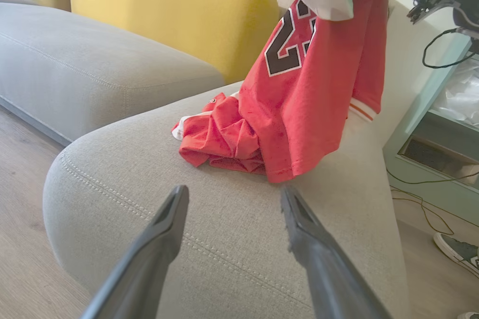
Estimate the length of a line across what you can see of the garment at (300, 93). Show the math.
Actual size ≈ 13.5 cm
Edges: (260, 55), (342, 133)
Size in the image = √((342 − 260)² + (133 − 55)²) = 113 px
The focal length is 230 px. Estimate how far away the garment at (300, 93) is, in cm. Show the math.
Depth = focal length × actual size ÷ size in the image = 230 × 13.5 ÷ 113 = 27.5 cm
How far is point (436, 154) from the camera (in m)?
1.110
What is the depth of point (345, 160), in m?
0.449
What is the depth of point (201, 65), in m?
0.861
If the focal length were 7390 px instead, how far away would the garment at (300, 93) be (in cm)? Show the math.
Depth = focal length × actual size ÷ size in the image = 7390 × 13.5 ÷ 113 = 882.9 cm
